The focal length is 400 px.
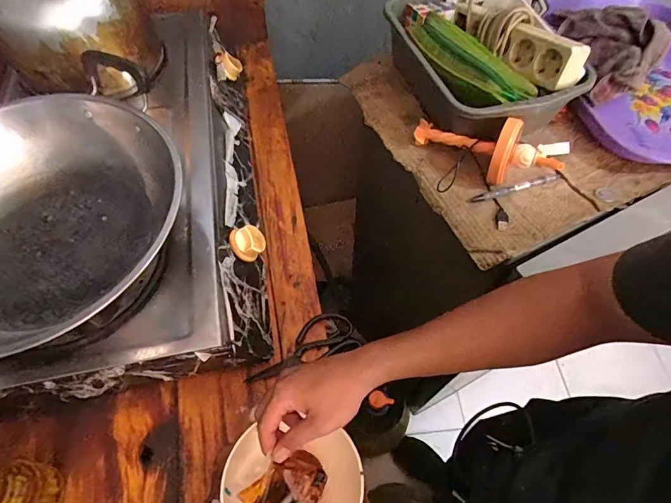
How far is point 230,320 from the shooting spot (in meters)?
0.476

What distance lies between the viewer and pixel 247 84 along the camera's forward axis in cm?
84.4

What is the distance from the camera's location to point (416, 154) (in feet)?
1.851

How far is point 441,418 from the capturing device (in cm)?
134.0

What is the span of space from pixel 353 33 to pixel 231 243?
0.933 meters

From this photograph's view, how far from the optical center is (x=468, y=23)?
0.601 metres

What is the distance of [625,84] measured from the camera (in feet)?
1.924

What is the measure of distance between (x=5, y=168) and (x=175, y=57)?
379 millimetres

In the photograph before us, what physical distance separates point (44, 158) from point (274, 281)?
32.5 centimetres

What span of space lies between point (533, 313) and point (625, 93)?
0.444 m

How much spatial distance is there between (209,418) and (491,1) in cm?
76.2

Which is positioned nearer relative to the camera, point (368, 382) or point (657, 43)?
point (368, 382)

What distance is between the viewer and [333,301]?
1.468 m

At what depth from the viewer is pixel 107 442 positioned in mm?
502

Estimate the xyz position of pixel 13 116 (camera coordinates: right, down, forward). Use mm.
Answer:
(-348, -146, 439)

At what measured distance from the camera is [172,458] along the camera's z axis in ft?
1.623

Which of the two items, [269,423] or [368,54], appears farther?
[368,54]

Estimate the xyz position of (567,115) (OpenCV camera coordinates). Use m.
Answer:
(0.338, -0.198, 0.568)

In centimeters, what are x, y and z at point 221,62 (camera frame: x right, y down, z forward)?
(-20.6, -34.1, 72.2)

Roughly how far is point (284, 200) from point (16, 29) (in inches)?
16.71

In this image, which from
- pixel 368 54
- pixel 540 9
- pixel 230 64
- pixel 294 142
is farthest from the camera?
pixel 294 142

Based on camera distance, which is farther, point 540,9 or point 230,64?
point 230,64

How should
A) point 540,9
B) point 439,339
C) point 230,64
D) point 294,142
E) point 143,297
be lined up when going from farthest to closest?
point 294,142, point 230,64, point 540,9, point 143,297, point 439,339
